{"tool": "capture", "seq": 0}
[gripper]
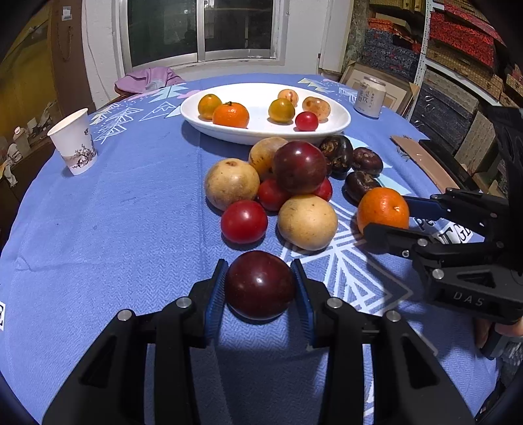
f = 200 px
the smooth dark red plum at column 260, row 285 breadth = 36 mm.
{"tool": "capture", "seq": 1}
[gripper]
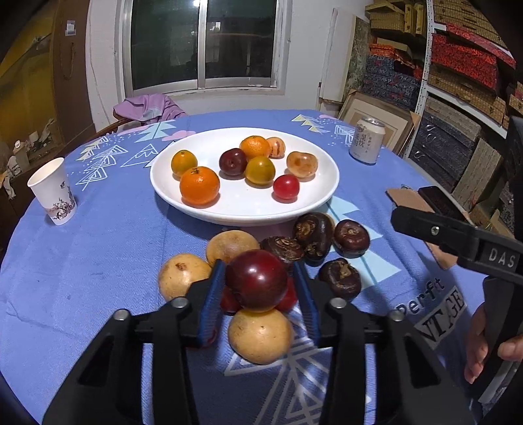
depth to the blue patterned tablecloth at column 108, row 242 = 183 mm.
